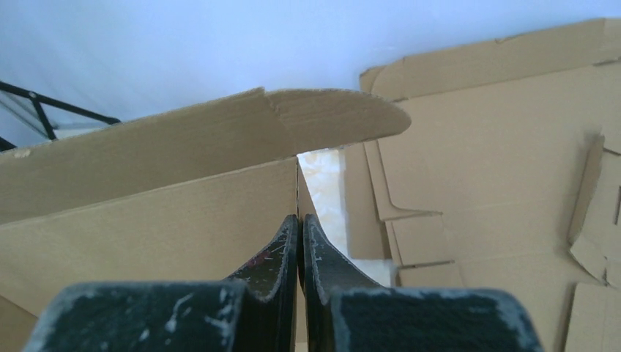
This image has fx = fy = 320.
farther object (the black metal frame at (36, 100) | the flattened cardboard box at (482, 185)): the black metal frame
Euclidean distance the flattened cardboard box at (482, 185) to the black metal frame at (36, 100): 0.659 meters
